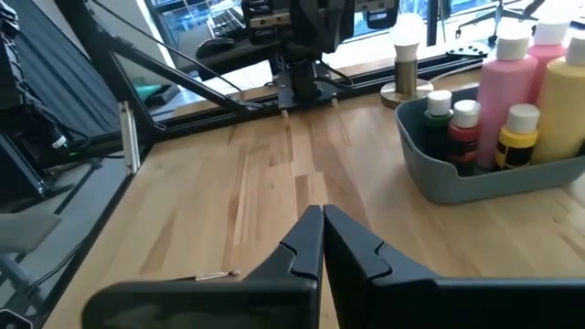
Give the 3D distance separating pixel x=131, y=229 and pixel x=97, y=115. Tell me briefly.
roughly 112.2in

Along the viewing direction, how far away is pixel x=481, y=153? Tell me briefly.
About 14.1in.

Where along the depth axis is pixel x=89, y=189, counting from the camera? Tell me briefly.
I'd estimate 86.2in.

